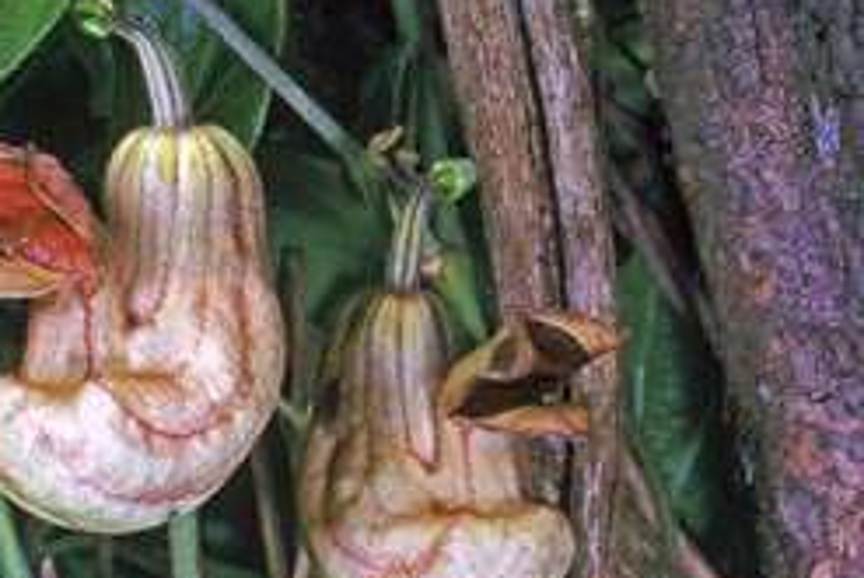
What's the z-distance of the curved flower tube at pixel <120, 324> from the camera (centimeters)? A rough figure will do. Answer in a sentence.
Relative to the camera, the curved flower tube at pixel <120, 324> sits at a depth of 43 centimeters.

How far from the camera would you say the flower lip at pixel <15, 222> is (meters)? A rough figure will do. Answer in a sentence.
The estimated depth of the flower lip at pixel <15, 222> from the camera is 0.41 meters.

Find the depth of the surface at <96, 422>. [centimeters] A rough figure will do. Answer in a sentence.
The surface at <96, 422> lies at roughly 42 centimeters from the camera.

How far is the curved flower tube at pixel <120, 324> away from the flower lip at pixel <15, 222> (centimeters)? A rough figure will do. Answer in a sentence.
Between the curved flower tube at pixel <120, 324> and the flower lip at pixel <15, 222>, the distance is 2 centimeters.

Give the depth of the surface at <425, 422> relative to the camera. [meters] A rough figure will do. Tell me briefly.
The depth of the surface at <425, 422> is 0.44 meters.

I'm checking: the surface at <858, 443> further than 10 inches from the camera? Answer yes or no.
Yes

